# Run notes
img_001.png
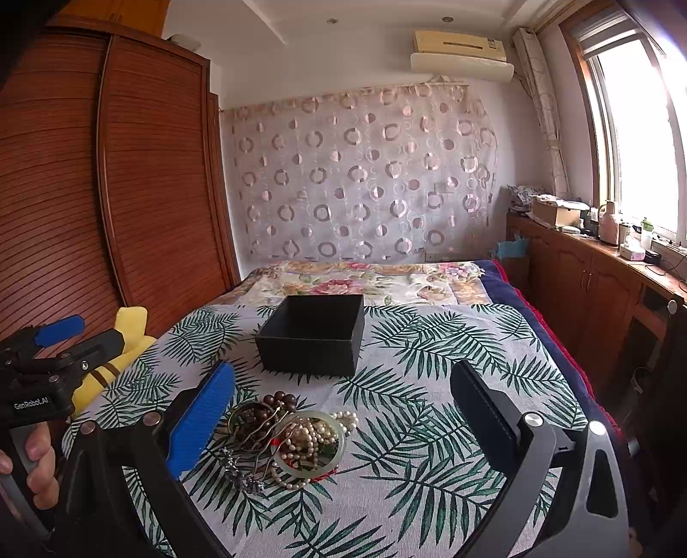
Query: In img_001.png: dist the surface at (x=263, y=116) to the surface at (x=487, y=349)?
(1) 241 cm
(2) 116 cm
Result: 1
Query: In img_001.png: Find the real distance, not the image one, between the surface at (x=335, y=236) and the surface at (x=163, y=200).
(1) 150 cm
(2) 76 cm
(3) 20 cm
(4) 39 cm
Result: 1
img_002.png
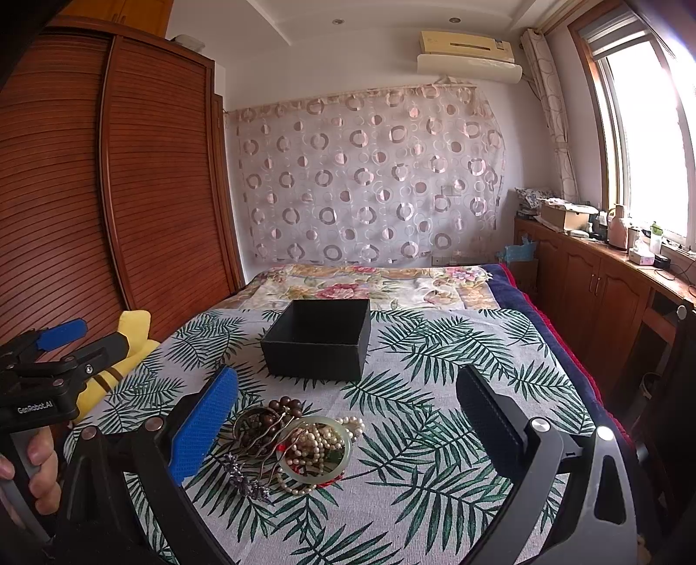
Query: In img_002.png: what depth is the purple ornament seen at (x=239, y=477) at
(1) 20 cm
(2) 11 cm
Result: 1
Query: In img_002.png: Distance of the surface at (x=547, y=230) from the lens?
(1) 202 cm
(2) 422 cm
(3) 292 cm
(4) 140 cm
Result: 4
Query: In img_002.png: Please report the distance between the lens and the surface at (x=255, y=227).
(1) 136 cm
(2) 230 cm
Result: 2
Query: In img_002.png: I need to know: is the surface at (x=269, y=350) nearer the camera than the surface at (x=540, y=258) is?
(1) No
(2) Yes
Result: 2
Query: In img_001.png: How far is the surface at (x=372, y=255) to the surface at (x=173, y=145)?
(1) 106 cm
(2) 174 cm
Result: 2
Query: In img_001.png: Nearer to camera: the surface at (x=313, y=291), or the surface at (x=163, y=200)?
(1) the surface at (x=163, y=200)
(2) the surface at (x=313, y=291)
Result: 1
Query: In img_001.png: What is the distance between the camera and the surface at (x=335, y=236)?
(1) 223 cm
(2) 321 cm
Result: 1
